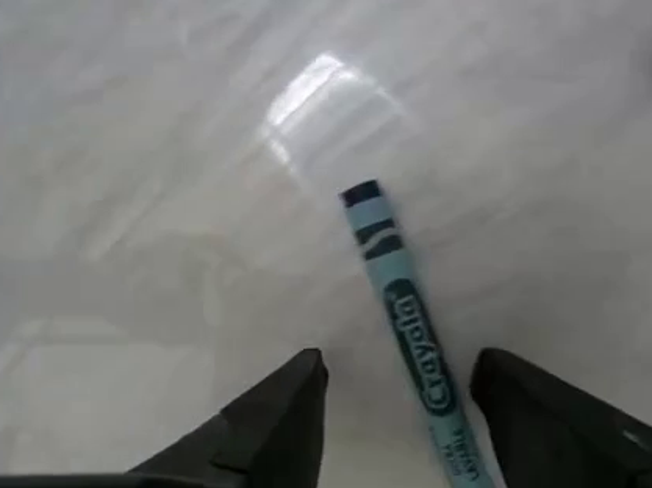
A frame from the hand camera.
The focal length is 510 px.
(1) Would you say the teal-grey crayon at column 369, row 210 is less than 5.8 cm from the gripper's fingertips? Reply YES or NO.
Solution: YES.
